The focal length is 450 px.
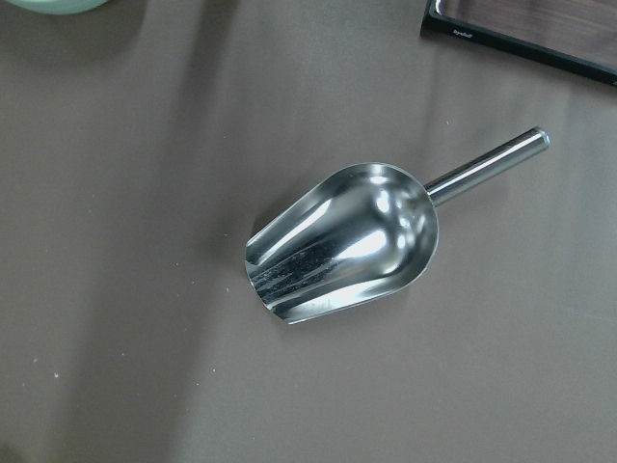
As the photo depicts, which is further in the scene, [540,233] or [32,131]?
[540,233]

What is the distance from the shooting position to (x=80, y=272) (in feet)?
1.126

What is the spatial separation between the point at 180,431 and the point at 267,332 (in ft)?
0.330

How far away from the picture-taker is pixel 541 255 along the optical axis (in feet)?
1.218

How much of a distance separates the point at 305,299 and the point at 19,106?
26.7 cm

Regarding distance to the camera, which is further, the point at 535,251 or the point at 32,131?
the point at 535,251

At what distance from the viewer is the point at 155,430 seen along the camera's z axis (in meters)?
0.343

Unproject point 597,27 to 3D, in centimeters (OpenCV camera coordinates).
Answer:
(24.3, -17.2, 37.5)

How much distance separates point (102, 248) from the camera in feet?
1.133

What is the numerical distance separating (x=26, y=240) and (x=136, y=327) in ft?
0.351

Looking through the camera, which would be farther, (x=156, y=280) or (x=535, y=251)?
(x=535, y=251)

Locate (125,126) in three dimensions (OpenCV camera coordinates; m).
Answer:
(-0.145, -0.081, 0.351)

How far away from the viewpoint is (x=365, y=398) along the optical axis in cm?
35.7

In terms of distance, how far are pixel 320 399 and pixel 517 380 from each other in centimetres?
16.2

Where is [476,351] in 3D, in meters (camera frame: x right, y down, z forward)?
(0.136, 0.099, 0.364)

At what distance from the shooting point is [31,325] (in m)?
0.339

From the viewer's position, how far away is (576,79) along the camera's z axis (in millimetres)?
380

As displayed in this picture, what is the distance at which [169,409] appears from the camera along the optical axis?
13.58 inches

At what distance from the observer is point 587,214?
0.376 m

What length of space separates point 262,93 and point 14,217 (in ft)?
0.703

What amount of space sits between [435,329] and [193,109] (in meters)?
0.263
